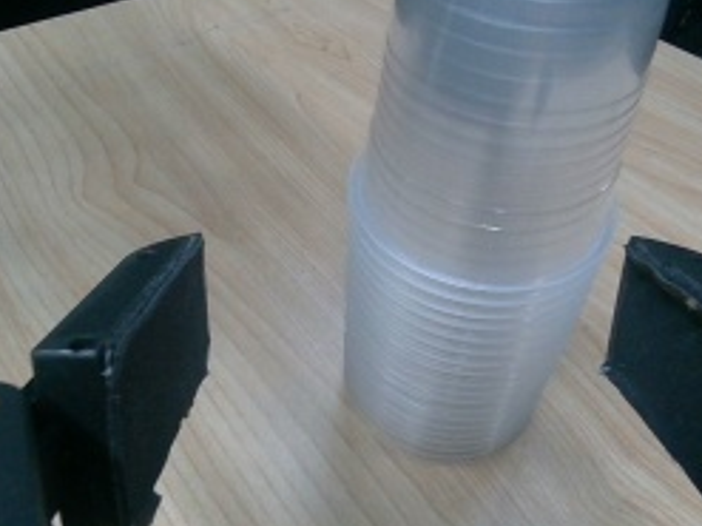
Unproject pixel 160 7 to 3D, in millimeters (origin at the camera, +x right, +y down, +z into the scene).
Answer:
(-136, -183, 436)

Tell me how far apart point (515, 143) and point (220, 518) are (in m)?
0.145

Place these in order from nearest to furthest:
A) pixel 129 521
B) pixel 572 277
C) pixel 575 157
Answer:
pixel 129 521 → pixel 575 157 → pixel 572 277

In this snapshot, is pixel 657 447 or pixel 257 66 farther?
pixel 257 66

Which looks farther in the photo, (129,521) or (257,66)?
(257,66)

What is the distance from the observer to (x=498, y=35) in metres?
0.111

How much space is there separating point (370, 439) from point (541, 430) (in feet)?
0.197

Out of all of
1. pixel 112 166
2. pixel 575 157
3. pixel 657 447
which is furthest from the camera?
pixel 112 166

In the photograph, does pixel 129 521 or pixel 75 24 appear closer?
pixel 129 521

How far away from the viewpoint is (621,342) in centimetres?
9.8

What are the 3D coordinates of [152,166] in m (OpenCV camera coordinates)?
(-0.101, -0.049, 0.312)

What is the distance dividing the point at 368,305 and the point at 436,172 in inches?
2.06

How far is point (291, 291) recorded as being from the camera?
0.258m

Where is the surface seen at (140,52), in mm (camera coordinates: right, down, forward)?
(-134, -135, 391)

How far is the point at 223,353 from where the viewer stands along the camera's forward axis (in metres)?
0.236

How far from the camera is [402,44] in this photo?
0.130 meters

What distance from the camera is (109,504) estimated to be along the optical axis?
0.071m

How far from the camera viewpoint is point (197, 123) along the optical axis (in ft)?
1.114

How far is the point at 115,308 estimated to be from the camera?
0.247 feet

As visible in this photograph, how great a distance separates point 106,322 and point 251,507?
143 mm

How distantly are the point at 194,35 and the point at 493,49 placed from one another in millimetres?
342

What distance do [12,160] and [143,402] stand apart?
11.29 inches

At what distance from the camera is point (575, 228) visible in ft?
0.461
